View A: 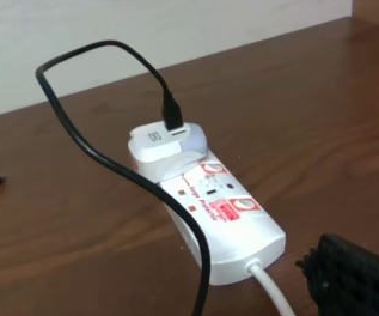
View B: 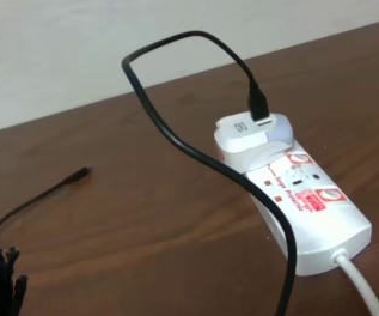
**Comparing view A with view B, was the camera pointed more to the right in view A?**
Yes.

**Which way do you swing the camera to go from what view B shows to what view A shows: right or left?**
Right.

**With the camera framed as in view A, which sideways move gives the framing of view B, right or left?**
Left.

